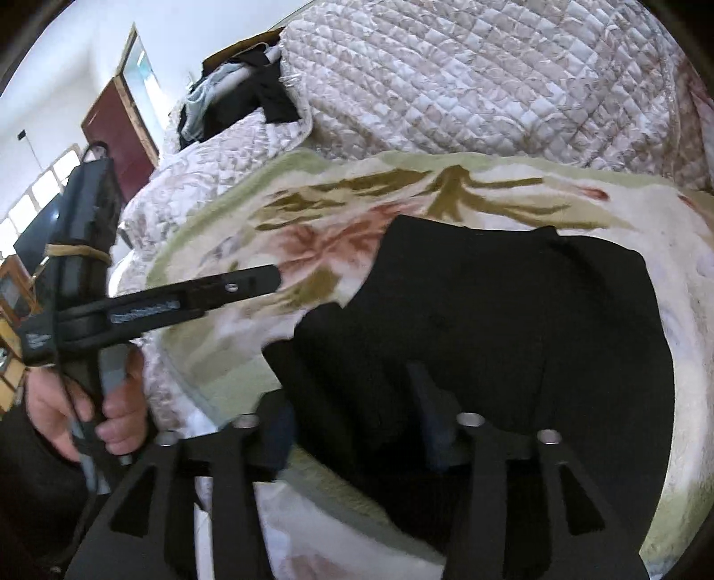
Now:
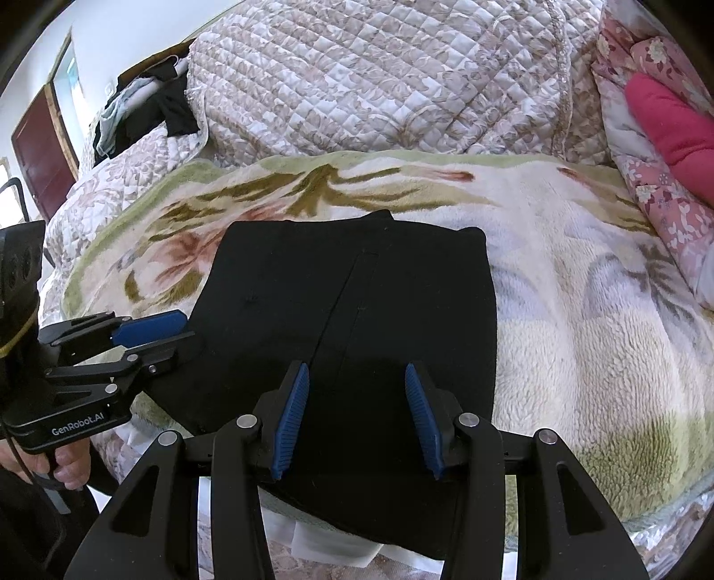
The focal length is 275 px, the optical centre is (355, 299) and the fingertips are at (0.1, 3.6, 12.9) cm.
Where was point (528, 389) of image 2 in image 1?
[684, 430]
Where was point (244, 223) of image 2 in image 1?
[416, 221]
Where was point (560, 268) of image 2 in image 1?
[696, 307]
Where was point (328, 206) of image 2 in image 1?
[472, 212]
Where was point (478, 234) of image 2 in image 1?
[640, 261]
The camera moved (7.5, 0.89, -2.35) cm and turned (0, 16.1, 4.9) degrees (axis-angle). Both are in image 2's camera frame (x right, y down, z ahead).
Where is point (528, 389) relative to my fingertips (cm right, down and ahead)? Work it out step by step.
Match in image 1: (684, 430)
Lens distortion: too large to triangulate
Depth by eye ~ 11.9 cm
Right of the camera ~ 9.2 cm
Down from the camera ~ 4.8 cm
From the fingertips = (right, down, depth) - fingertips = (9.2, 4.8, 11.9) - (0.1, 3.6, 12.9) = (9.1, 1.2, -1.0) cm
Between the fingers? no
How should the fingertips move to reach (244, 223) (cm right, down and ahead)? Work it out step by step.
Match in image 1: (416, 221)
Lens distortion: too large to triangulate
Depth by eye ~ 21.7 cm
Right of the camera ~ -9.5 cm
Down from the camera ~ -6.6 cm
From the fingertips = (right, down, depth) - fingertips = (-9.5, -6.6, 21.7) - (0.1, 3.6, 12.9) = (-9.6, -10.2, 8.8) cm
Between the fingers? no
